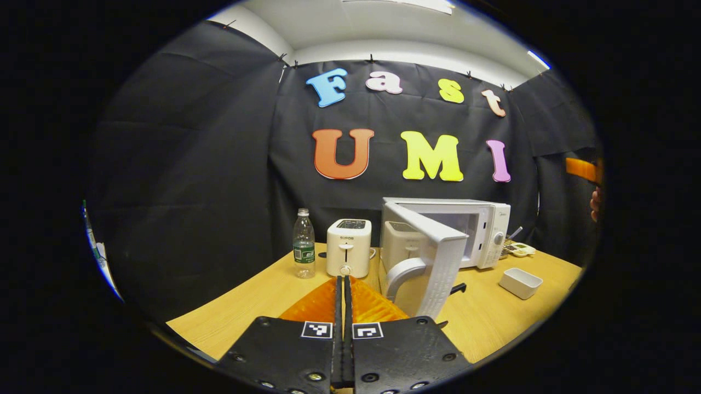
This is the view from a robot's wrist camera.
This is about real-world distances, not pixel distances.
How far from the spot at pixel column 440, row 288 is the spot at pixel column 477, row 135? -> Roughly 41.3 inches in a straight line.
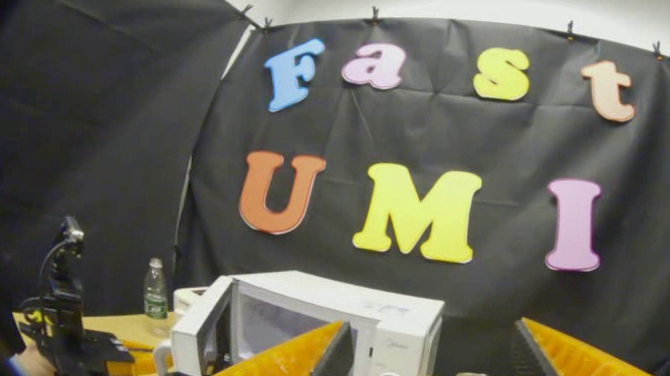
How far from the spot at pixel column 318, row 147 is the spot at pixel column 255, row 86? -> Roughly 17.8 inches in a straight line.
